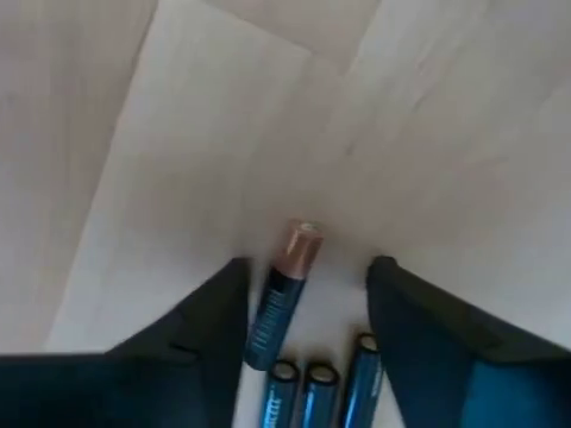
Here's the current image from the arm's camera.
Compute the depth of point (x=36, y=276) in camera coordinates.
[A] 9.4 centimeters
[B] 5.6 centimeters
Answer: A
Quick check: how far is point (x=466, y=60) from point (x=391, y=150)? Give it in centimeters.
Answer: 2.4 centimeters
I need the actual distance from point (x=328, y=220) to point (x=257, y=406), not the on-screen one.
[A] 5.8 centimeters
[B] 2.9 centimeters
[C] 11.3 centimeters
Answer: A
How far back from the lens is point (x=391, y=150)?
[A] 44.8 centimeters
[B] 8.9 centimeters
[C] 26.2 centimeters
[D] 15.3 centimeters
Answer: B
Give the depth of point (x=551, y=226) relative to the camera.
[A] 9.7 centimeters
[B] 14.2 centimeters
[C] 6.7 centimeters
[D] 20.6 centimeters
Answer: A
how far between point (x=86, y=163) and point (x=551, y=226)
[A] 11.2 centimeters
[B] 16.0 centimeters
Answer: A
